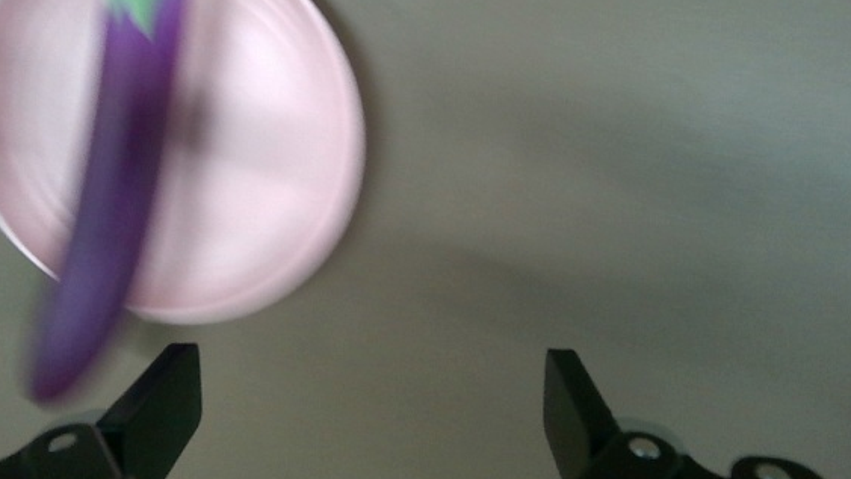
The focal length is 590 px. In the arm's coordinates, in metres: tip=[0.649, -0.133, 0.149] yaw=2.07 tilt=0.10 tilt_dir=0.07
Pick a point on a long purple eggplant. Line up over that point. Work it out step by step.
Long purple eggplant: at (83, 304)
Where the gripper would land: (401, 228)
Gap right in the picture ≈ -0.140 m
Gap up in the picture ≈ -0.016 m
Picture right, in the arm's axes = (cos(yaw), sin(yaw)) = (cos(2.07), sin(2.07)) = (-0.479, 0.878)
Picture up, in the arm's axes = (-sin(yaw), cos(yaw)) = (-0.878, -0.479)
Move = gap right × picture right + gap up × picture up = -0.140 × (-0.479, 0.878) + (-0.016) × (-0.878, -0.479) = (0.081, -0.115) m
Goal = tip + move = (0.649, -0.133) + (0.081, -0.115) = (0.730, -0.248) m
Length of the move = √(0.081² + (-0.115)²) = 0.141 m
Lined up already (within 0.02 m)? 0.141 ≥ 0.02, so no
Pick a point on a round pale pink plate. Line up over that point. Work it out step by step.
Round pale pink plate: at (265, 147)
Where the gripper would land: (401, 228)
Gap right in the picture ≈ -0.069 m
Gap up in the picture ≈ 0.045 m
Picture right, in the arm's axes = (cos(yaw), sin(yaw)) = (cos(2.07), sin(2.07)) = (-0.479, 0.878)
Picture up, in the arm's axes = (-sin(yaw), cos(yaw)) = (-0.878, -0.479)
Move = gap right × picture right + gap up × picture up = -0.069 × (-0.479, 0.878) + 0.045 × (-0.878, -0.479) = (-0.006, -0.082) m
Goal = tip + move = (0.649, -0.133) + (-0.006, -0.082) = (0.643, -0.215) m
Length of the move = √((-0.006)² + (-0.082)²) = 0.082 m
Lined up already (within 0.02 m)? 0.082 ≥ 0.02, so no
